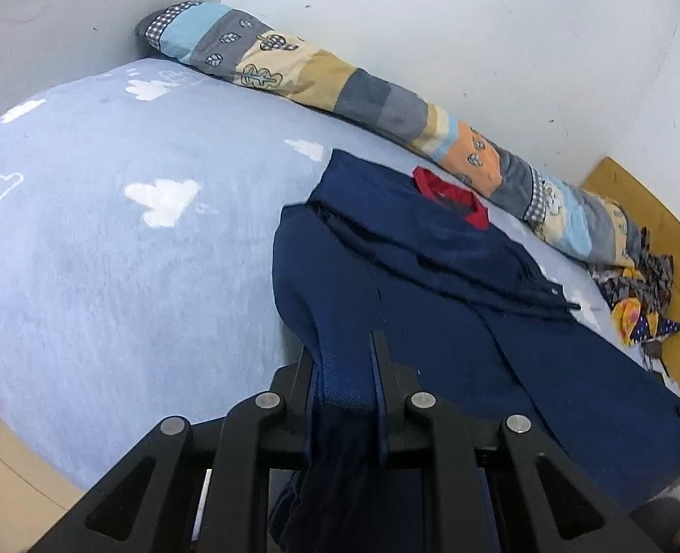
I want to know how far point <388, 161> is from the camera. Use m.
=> About 0.64m
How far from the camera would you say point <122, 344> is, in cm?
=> About 19cm
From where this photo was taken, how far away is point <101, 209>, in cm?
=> About 26cm
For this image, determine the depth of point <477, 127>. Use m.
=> About 1.13m
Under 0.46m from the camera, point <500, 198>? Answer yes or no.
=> No
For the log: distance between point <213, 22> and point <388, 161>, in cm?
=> About 57cm
